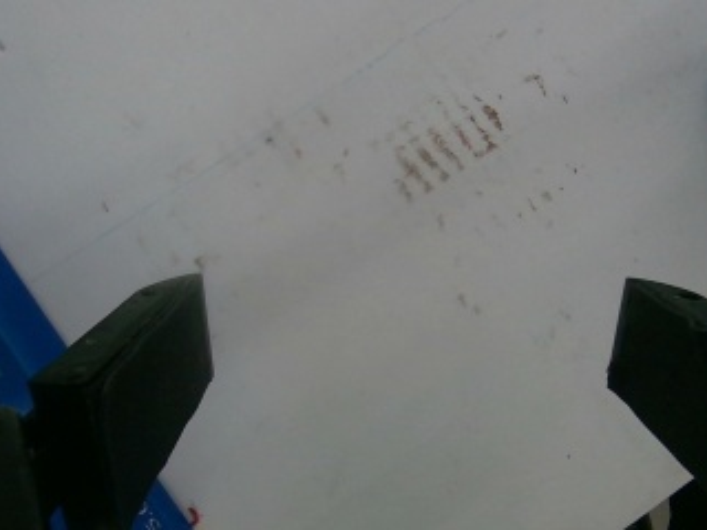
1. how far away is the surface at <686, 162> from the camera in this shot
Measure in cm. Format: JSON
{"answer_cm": 28}
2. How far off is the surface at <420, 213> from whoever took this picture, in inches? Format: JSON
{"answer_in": 10}
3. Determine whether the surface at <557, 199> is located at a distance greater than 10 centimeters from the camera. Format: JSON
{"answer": true}
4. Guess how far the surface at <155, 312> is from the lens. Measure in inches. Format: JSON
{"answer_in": 3}
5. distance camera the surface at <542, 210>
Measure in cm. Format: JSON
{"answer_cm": 27}
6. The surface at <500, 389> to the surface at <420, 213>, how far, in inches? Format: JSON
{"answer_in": 4}
